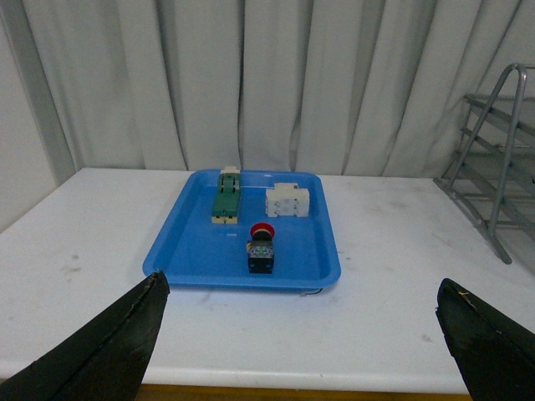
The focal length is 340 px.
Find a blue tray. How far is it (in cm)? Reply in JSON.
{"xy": [197, 252], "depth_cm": 51.6}
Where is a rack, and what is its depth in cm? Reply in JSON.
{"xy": [513, 124], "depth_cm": 48.4}
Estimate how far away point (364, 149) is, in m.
0.702
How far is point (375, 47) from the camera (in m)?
0.578
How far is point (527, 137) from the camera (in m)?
0.528
